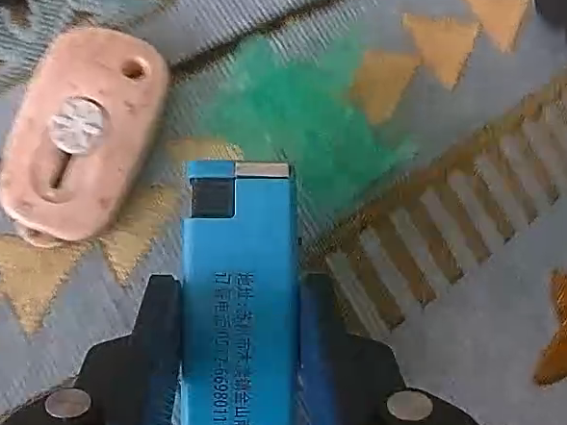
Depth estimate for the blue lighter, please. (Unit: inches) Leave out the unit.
4.6
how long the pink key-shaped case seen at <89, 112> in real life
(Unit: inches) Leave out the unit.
2.3
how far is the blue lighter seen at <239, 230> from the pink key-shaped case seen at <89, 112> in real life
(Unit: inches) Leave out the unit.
2.0
